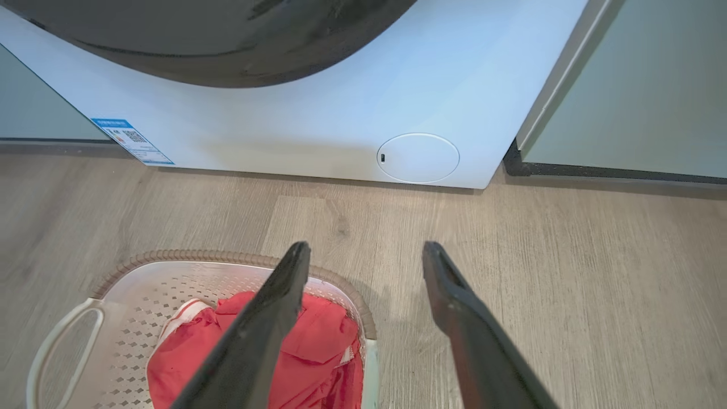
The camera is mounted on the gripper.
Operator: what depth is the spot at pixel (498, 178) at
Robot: ~47.1 cm
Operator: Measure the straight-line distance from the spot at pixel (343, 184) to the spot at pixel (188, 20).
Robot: ~31.1 cm
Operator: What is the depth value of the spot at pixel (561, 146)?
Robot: ~34.6 cm
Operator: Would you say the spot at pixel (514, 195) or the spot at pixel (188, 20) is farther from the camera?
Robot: the spot at pixel (514, 195)
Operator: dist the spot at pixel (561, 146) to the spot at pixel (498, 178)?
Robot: ~13.0 cm
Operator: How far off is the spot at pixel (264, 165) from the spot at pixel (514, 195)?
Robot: ~41.0 cm
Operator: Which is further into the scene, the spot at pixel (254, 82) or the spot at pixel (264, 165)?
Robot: the spot at pixel (264, 165)
